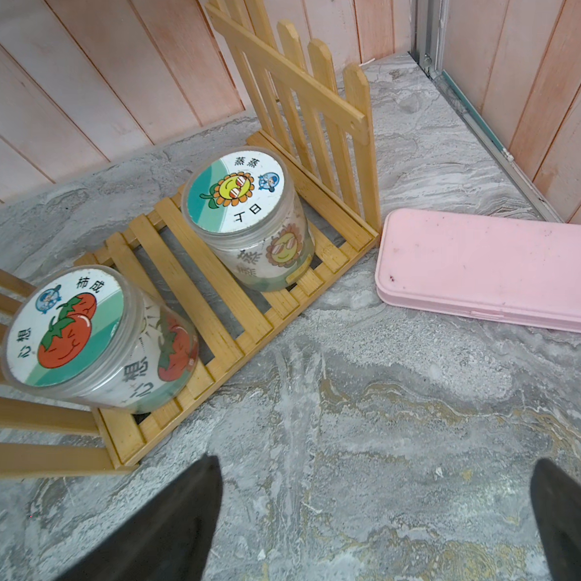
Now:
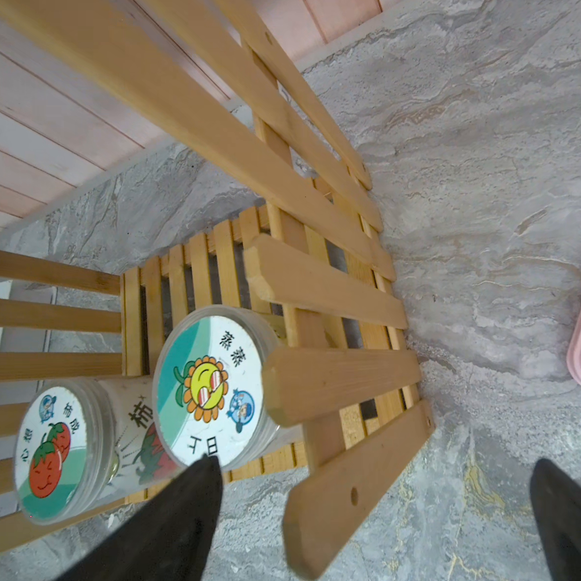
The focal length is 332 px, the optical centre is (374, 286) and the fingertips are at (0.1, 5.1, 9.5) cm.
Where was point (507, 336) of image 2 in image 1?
[341, 286]
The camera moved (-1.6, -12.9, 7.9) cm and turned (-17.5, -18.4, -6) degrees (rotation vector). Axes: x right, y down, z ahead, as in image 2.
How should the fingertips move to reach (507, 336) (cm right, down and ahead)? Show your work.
In image 1: (341, 286)
Lens distortion: small
Corrected for the turn = (341, 286) rotated by (17.5, 18.4, 6) degrees = (457, 182)
Parallax in y = 182 - 336 = -154 px
Pixels from centre = 182 - 286 = -104 px
Depth = (focal length * move down - pixels from centre * move ahead) / parallax = (332 * (-12.9) - (-104) * 7.9) / (-154) = (-4282.8 - (-821.6)) / (-154) = -3461.2 / (-154) = 22.5 cm
Right of the camera ~ 9.0 cm
Down from the camera ~ 3.1 cm
Offset = (right, down, depth) - fingertips = (9.0, 3.1, 22.5) - (0.1, 5.1, 9.5) = (8.9, -2.0, 13.0) cm
If I closed now, would that point be between the fingertips? no
